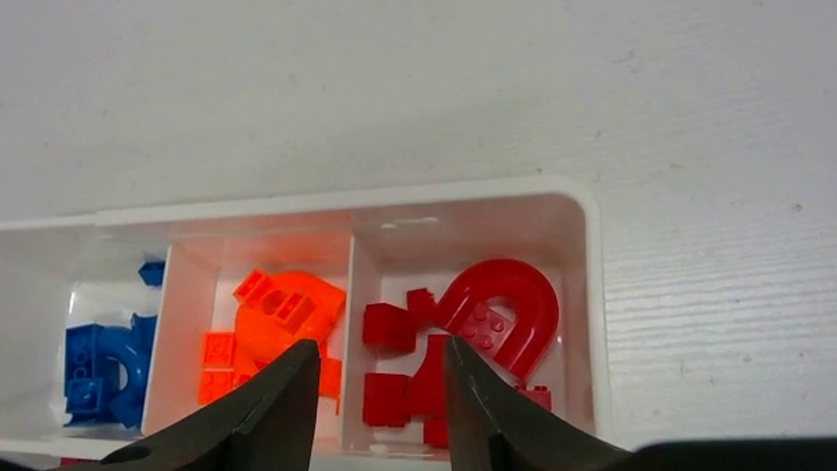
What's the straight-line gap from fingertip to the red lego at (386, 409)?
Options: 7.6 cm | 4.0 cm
7.6 cm
